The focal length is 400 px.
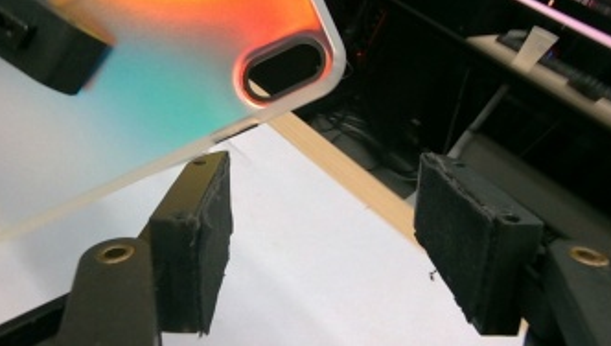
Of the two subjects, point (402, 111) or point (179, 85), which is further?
point (402, 111)

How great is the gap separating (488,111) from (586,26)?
39.8cm

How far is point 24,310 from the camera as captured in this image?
23.9 cm

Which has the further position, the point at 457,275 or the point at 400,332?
the point at 400,332

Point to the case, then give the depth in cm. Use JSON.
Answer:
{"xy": [131, 56], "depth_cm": 13.3}

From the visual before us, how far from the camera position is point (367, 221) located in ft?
1.47

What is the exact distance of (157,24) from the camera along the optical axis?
13.2 cm

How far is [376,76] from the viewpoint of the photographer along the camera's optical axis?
79.93 inches

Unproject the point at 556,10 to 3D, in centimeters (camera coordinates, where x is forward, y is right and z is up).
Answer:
(137.0, 85.6, 55.7)

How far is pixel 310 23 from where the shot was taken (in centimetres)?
13.0

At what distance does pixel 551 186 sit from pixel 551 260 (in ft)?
5.63

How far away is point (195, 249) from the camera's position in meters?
0.07

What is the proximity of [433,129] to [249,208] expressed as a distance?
5.703 feet

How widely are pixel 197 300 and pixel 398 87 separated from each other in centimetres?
196.0

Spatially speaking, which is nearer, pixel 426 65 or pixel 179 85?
pixel 179 85

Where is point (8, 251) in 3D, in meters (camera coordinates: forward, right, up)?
(0.261, -0.199, -0.053)

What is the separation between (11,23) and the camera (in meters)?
0.12

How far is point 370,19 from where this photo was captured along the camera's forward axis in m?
1.97
